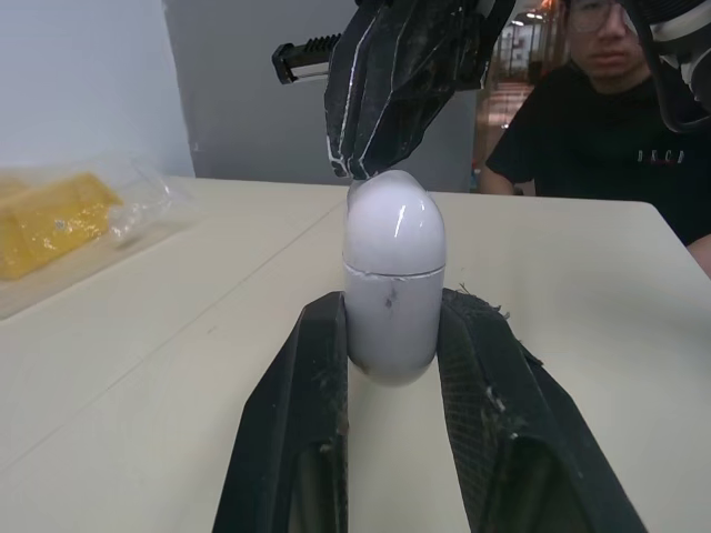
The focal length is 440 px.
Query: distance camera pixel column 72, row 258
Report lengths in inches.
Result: 17 in
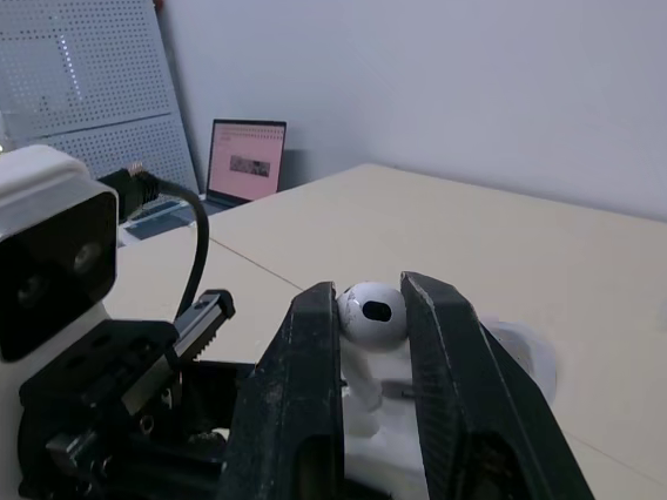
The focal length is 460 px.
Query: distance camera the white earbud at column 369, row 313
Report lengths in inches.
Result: 4 in
